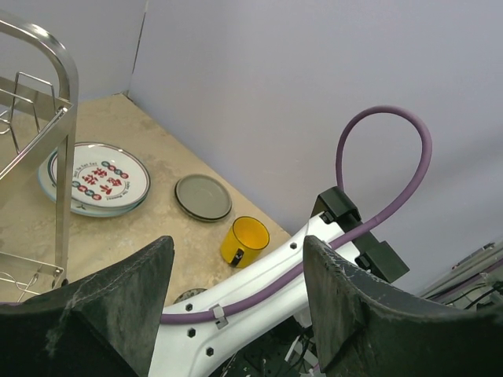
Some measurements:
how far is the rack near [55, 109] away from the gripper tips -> 23.0 centimetres.
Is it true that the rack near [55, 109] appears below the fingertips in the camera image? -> No.
